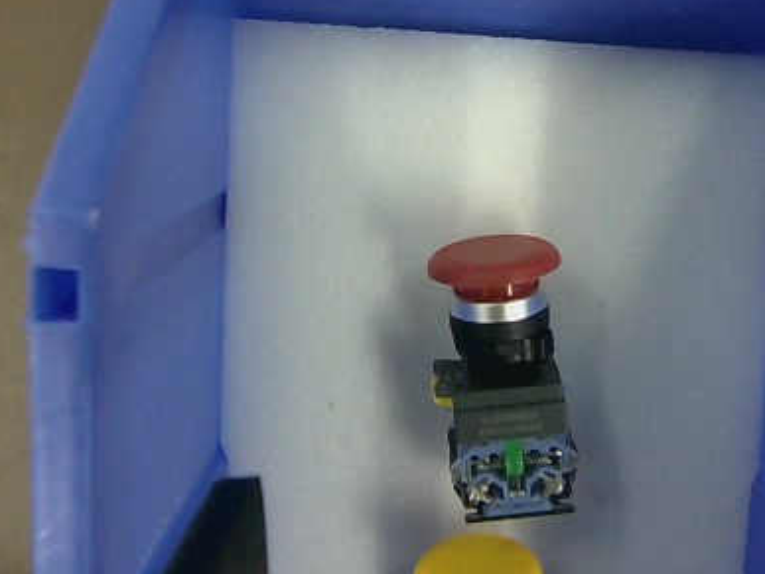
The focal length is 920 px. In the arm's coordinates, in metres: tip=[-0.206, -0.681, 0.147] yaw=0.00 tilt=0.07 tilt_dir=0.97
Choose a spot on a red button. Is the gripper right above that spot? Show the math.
Red button: pixel (491, 269)
Where the gripper would land: (499, 351)
Error right in the image ~ -0.002 m
Error up in the image ~ 0.024 m
Image right, in the arm's axes = (cos(yaw), sin(yaw)) = (cos(0.00), sin(0.00)) = (1.000, 0.000)
Image up, in the arm's axes = (-sin(yaw), cos(yaw)) = (0.000, 1.000)
Move = error right * image right + error up * image up = -0.002 * (1.000, 0.000) + 0.024 * (0.000, 1.000) = (-0.002, 0.024) m
New position = tip + move = (-0.206, -0.681) + (-0.002, 0.024) = (-0.208, -0.657) m
Length of the move = sqrt((-0.002)**2 + 0.024**2) = 0.024 m
Lined up (within 0.02 m)? 0.024 >= 0.02, so no
